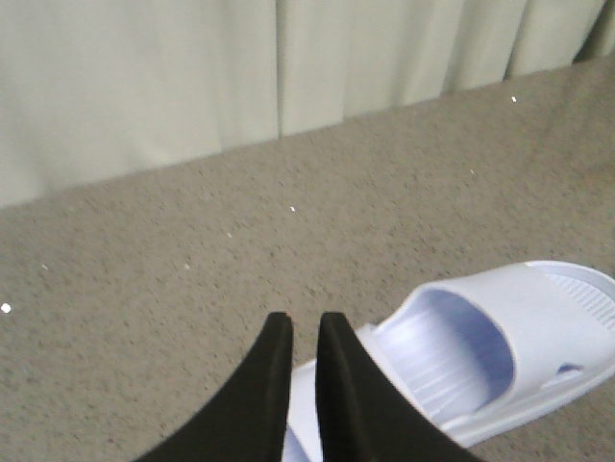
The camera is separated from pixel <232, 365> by 351 mm.
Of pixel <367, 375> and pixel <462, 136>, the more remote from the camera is pixel <462, 136>.
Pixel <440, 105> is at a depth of 659 mm.
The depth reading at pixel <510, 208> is 516 mm.
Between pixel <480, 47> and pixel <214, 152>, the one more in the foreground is pixel <214, 152>.
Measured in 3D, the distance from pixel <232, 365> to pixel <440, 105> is 469 mm.
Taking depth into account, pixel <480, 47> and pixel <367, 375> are 670 mm apart.
